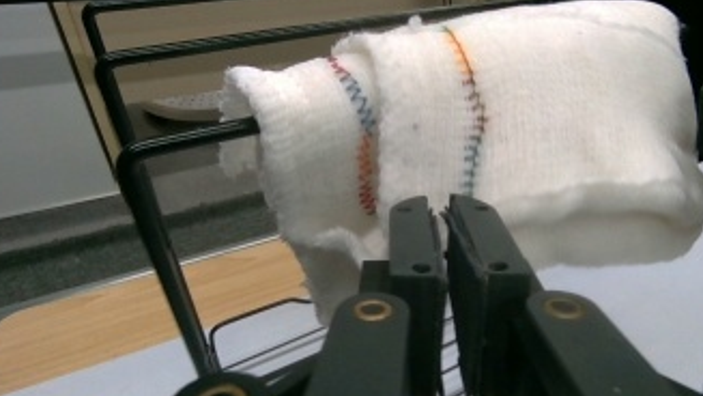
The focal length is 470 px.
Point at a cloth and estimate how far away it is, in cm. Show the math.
Pixel: (536, 112)
Endpoints: (262, 190), (695, 110)
Apparent size = √((695 − 262)² + (190 − 110)²) = 440 px
Real size ≈ 13.4 cm
Depth = focal length × real size / apparent size = 470 × 13.4 / 440 = 14.3 cm
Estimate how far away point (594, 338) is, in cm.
6.2
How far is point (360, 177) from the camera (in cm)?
13.0
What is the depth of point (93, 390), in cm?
32.1
